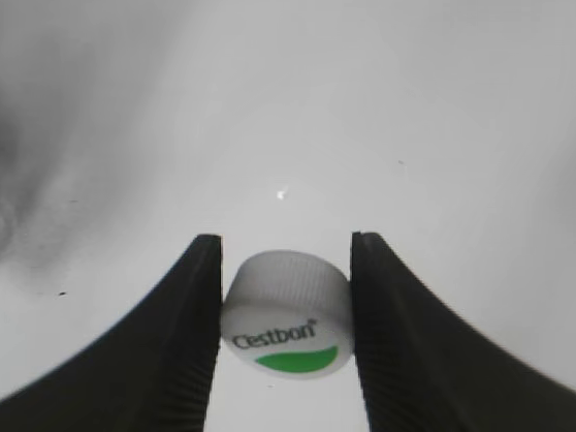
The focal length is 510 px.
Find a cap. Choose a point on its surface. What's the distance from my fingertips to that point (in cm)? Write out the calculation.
Where the fingertips would meet: at (288, 271), depth ≈ 12.1 cm
Cap: at (288, 313), depth ≈ 10.2 cm
Ahead = object depth − fingertip depth = 10.2 − 12.1 = -1.9 cm
Right of the fingertips ≈ 0.0 cm
Down from the fingertips ≈ 0.4 cm
Straight-line distance = √(ahead² + right² + down²) = √((-1.9)² + 0.0² + 0.4²) = 1.9 cm
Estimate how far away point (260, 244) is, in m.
0.275
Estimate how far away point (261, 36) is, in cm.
26.2
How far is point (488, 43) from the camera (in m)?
0.245
